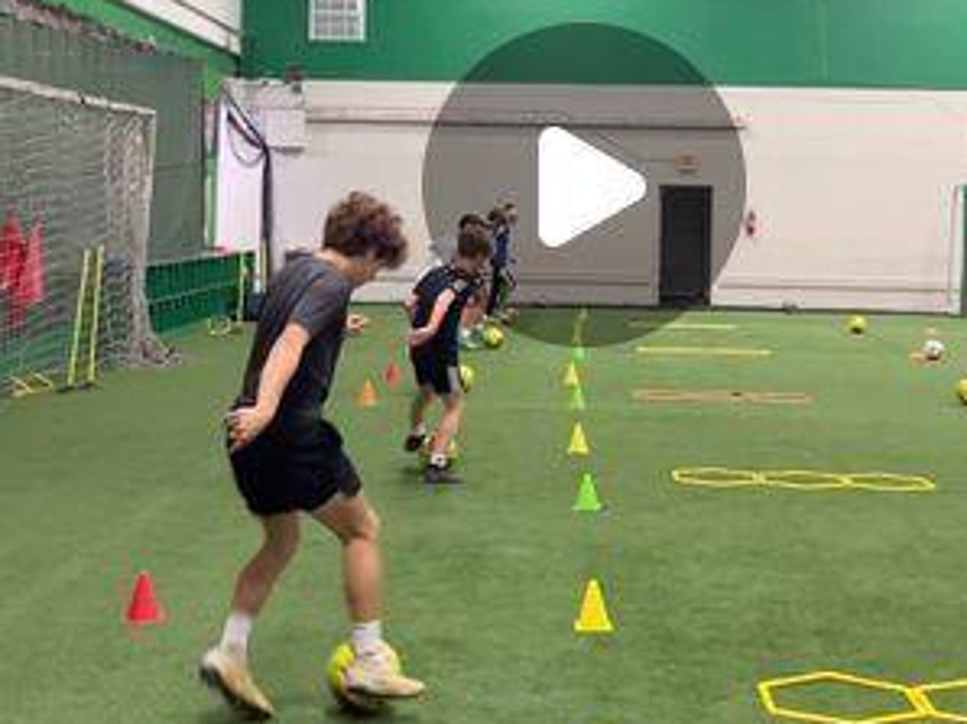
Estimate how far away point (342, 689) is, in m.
4.61
